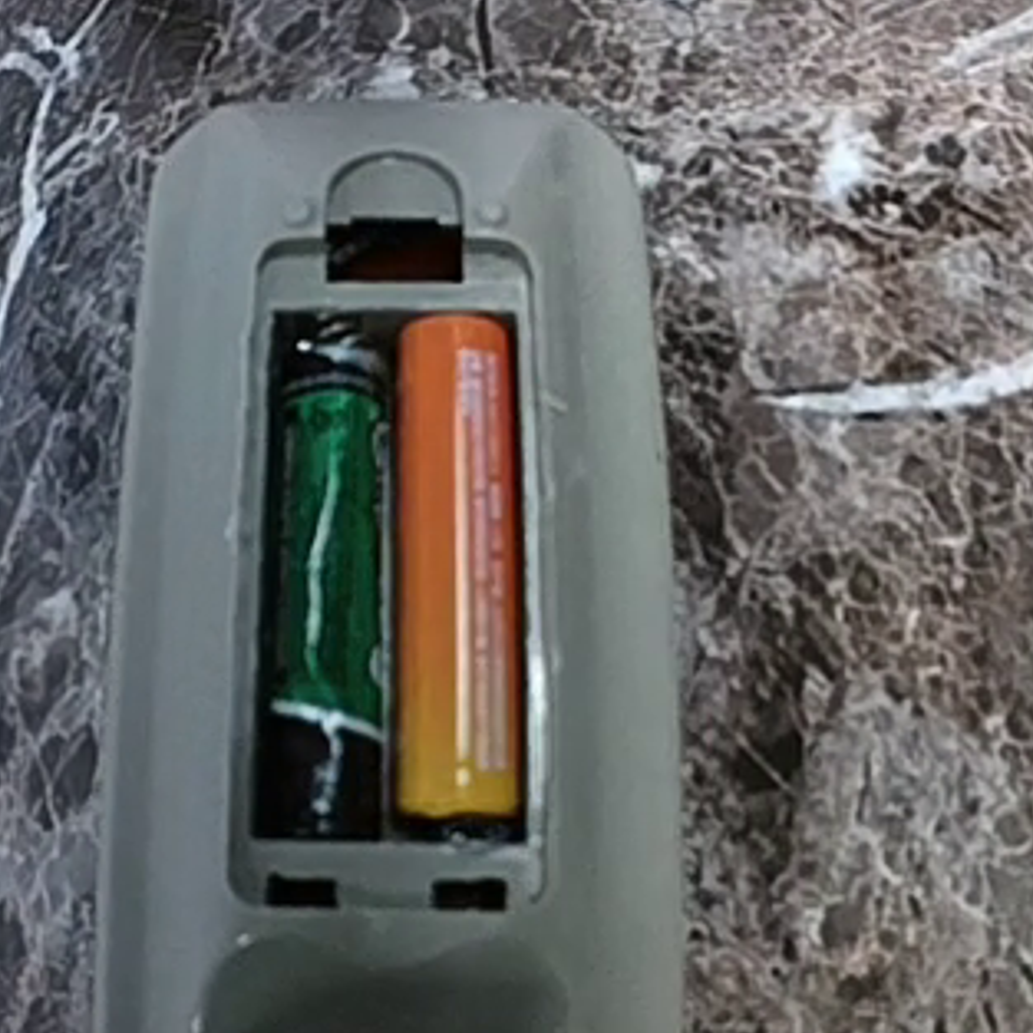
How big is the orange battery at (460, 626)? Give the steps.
Actual size: about 4.4 cm
Opposite edges: (460, 315), (460, 830)
Apparent size = 830 - 315 = 515 px
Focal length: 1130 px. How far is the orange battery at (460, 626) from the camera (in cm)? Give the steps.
Distance from the camera = focal length * actual size / apparent size = 1130 * 4.4 / 515 = 9.7 cm
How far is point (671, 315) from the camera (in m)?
0.15
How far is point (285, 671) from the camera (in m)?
0.09
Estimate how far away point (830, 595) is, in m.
0.14
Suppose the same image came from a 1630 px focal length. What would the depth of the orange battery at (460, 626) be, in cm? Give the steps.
Distance from the camera = focal length * actual size / apparent size = 1630 * 4.4 / 515 = 13.9 cm
